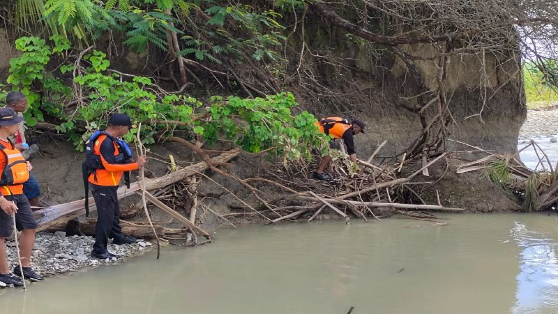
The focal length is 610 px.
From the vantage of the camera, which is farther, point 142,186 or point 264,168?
point 264,168

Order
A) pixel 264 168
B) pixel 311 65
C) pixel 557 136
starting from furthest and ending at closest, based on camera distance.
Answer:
pixel 557 136 → pixel 311 65 → pixel 264 168

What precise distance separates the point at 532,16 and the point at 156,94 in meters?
5.86

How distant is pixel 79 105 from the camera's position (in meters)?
8.09

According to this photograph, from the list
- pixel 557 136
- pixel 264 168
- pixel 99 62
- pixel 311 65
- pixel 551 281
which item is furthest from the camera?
pixel 557 136

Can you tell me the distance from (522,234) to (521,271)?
2.08 metres

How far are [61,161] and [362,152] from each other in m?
5.68

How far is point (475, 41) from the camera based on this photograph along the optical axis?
1061 cm

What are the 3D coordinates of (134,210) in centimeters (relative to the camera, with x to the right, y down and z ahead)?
(-185, 69, 777)

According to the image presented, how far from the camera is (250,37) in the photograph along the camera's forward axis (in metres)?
10.4

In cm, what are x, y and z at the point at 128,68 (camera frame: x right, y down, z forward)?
(-249, -147, 1002)

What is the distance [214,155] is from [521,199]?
17.1ft

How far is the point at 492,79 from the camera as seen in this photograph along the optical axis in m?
13.1

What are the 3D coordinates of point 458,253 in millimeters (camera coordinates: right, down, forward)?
(2180, 1173, 7352)

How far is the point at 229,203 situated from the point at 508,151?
7.04 meters

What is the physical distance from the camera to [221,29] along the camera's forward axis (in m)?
9.94

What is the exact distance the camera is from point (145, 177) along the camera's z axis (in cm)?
812

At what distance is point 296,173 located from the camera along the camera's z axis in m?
9.84

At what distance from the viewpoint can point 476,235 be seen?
328 inches

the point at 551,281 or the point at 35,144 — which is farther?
the point at 35,144

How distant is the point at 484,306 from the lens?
5.42m

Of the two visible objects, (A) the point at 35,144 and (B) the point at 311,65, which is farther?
(B) the point at 311,65

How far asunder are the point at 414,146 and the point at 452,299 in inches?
210
